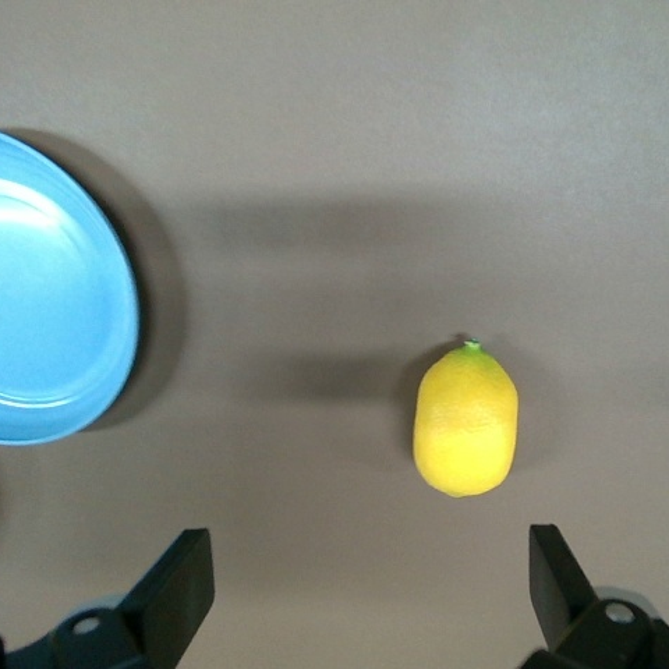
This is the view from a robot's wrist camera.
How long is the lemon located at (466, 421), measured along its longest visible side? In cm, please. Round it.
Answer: 9 centimetres.
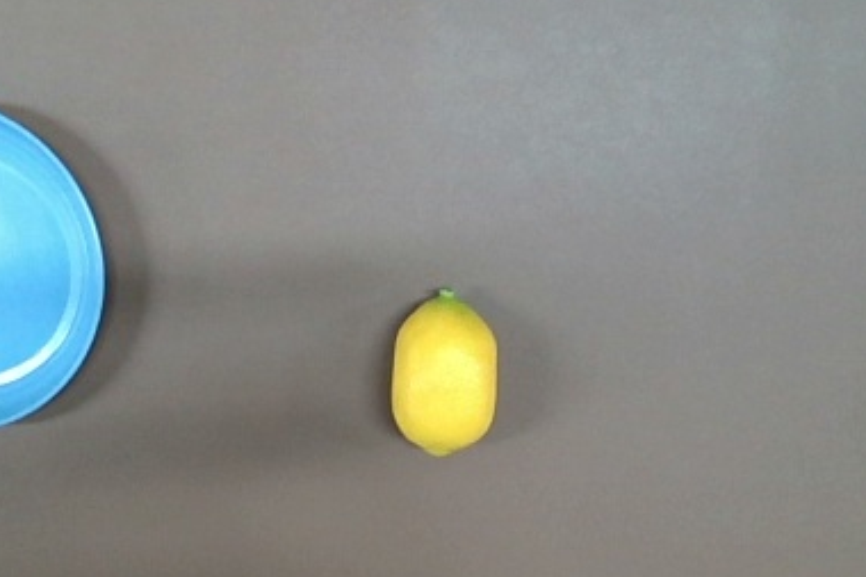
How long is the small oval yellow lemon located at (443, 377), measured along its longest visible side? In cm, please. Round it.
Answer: 9 centimetres.
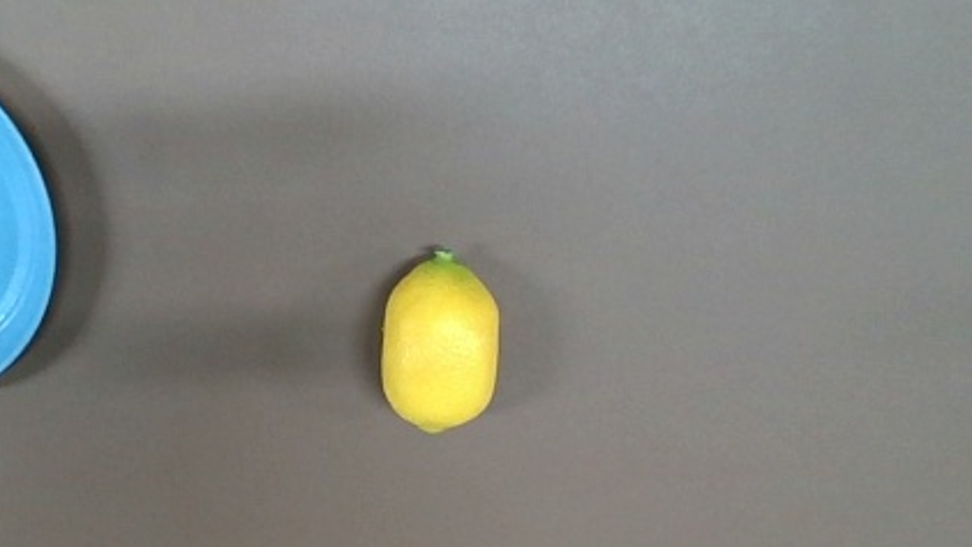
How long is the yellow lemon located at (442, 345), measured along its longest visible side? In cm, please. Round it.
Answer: 9 centimetres.
